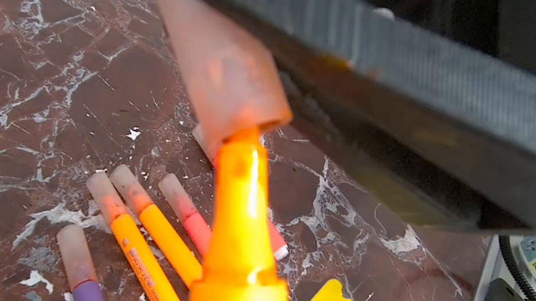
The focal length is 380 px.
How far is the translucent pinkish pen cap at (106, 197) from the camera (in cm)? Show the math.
Actual size ≈ 3.5 cm
Edge pixels: (94, 173), (117, 217)
Size in pixels = √((117 − 94)² + (217 − 173)²) = 50 px
Distance = focal length × actual size / size in pixels = 380 × 3.5 / 50 = 26.6 cm
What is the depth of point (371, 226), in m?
0.390
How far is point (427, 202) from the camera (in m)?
0.075
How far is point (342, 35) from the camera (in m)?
0.053
